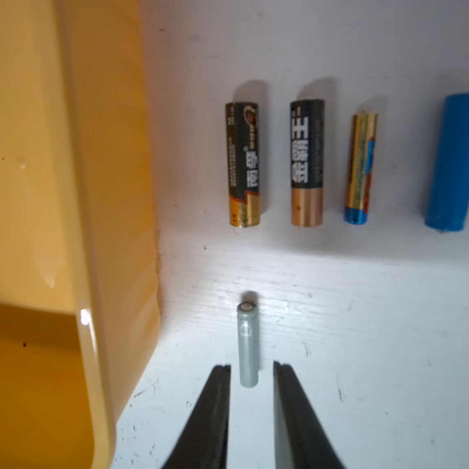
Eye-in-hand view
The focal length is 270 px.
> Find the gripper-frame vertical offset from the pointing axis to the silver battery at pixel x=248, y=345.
Down: 2.5 centimetres.
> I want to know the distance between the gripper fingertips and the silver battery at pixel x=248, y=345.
4.4 centimetres.
